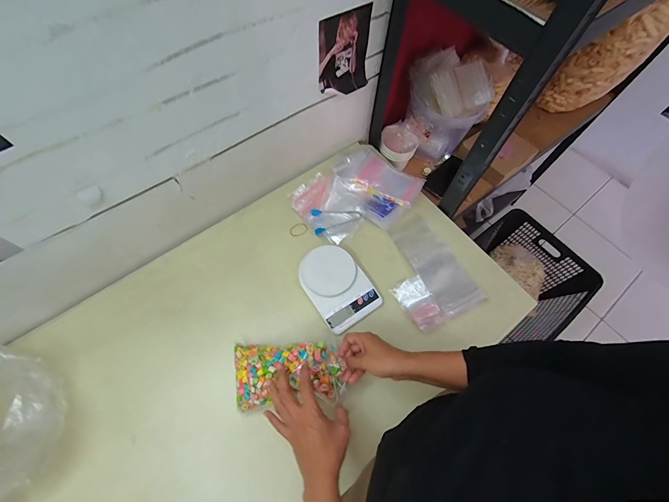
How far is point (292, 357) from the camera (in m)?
0.53
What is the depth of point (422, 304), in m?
0.64
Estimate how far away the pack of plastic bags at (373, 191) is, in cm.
76.8
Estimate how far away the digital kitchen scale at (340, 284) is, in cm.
65.5
